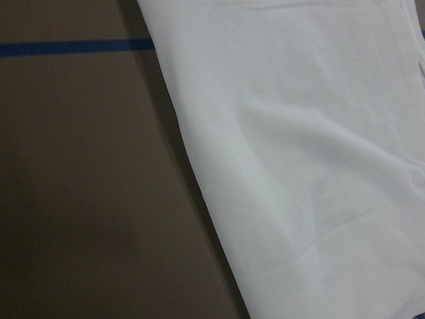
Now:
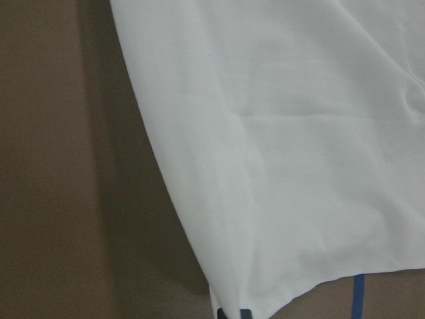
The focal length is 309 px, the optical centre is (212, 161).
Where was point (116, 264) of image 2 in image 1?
out of view
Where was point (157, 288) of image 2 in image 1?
out of view
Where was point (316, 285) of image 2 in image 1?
out of view
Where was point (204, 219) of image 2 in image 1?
out of view
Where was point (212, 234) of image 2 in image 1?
out of view
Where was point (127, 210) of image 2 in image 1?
out of view
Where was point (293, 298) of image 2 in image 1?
out of view
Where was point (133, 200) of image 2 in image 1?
out of view
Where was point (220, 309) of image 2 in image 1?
out of view
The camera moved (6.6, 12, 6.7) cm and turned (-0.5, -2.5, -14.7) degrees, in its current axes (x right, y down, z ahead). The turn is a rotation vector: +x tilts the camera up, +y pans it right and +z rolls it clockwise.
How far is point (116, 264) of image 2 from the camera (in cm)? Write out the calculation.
In image 1: out of view, so can't triangulate
Estimated depth ~ 18.2 cm
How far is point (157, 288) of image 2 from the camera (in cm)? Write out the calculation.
In image 1: out of view, so can't triangulate
Estimated depth ~ 18.9 cm
